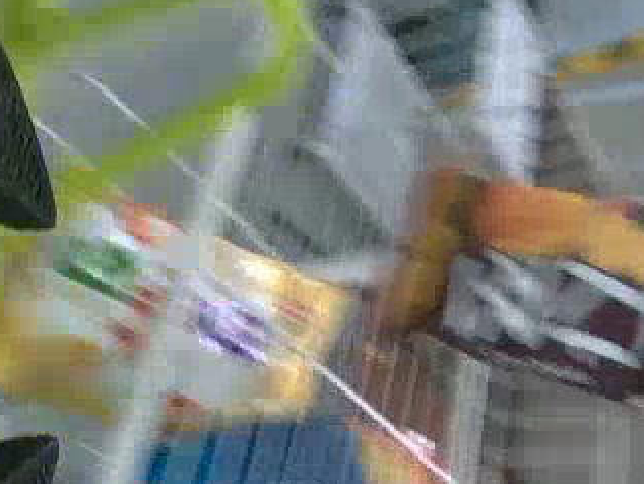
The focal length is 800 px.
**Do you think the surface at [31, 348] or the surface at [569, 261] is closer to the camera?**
surface at [569, 261]

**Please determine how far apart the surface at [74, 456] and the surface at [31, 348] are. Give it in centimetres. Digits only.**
7.7

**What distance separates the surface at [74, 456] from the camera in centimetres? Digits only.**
51.0

